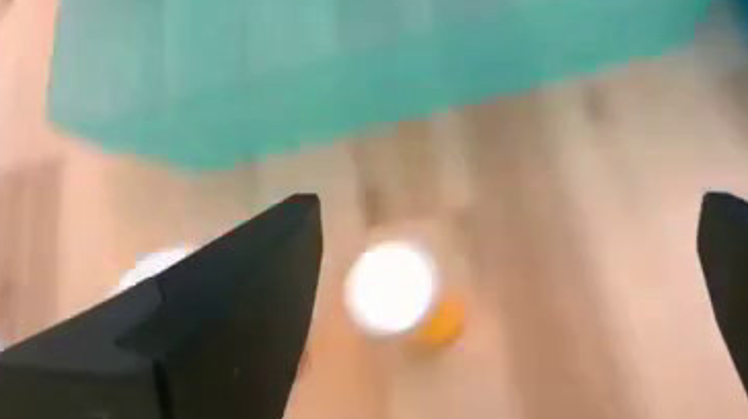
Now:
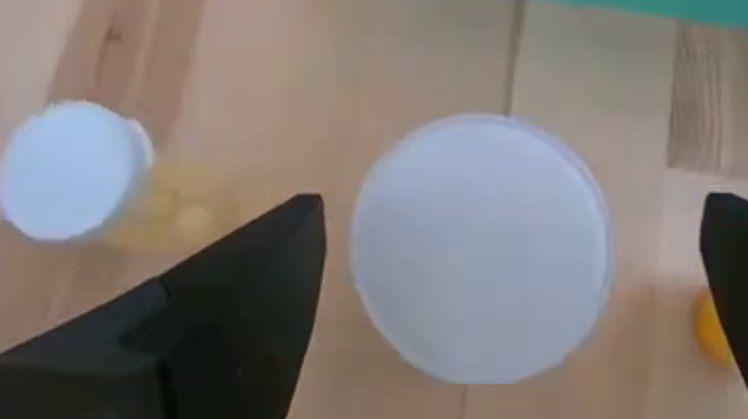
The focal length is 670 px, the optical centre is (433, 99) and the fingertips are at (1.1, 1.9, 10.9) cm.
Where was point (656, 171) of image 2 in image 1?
[361, 238]
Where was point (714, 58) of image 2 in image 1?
[380, 149]
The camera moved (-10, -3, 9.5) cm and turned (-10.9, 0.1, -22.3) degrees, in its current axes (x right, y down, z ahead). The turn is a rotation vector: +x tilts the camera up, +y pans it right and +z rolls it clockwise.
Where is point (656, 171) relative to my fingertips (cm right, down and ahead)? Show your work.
Same point in image 1: (361, 238)
Lens distortion: small
Corrected for the turn = (361, 238) rotated by (10.9, -0.1, 22.3) degrees = (339, 75)
Parallax in x = 339 − 656 = -317 px
Pixels from centre = 339 − 433 = -94 px
Depth = (focal length × move right − pixels from centre × move ahead) / parallax = (670 × (-10) − (-94) × 9.5) / (-317) = (-6700 − (-893)) / (-317) = -5807 / (-317) = 18.3 cm
Right of the camera = (x − centre x) × depth / focal length = (656 − 433) × 18.3 / 670 = 6.1 cm
Down from the camera = (y − centre y) × depth / focal length = (171 − 99) × 18.3 / 670 = 2.0 cm
From the fingertips = (right, down, depth) − fingertips = (6.1, 2.0, 18.3) − (1.1, 1.9, 10.9) = (5.0, 0.1, 7.4) cm
Between the fingers? no
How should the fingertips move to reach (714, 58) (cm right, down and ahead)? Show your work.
Same point in image 1: (380, 149)
Lens distortion: small
Corrected for the turn = (380, 149) rotated by (10.9, -0.1, 22.3) degrees = (388, 0)
Parallax in x = 388 − 714 = -326 px
Pixels from centre = 388 − 433 = -45 px
Depth = (focal length × move right − pixels from centre × move ahead) / parallax = (670 × (-10) − (-45) × 9.5) / (-326) = (-6700 − (-427.5)) / (-326) = -6272.5 / (-326) = 19.2 cm
Right of the camera = (x − centre x) × depth / focal length = (714 − 433) × 19.2 / 670 = 8.1 cm
Down from the camera = (y − centre y) × depth / focal length = (58 − 99) × 19.2 / 670 = -1.2 cm
From the fingertips = (right, down, depth) − fingertips = (8.1, -1.2, 19.2) − (1.1, 1.9, 10.9) = (7.0, -3.1, 8.3) cm
Between the fingers? no
